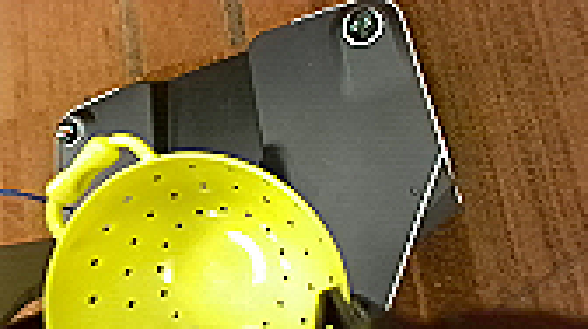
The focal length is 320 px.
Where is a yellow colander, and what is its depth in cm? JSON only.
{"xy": [197, 250], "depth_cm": 15.0}
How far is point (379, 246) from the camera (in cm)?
37.9
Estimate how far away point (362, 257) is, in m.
0.382
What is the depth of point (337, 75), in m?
0.439
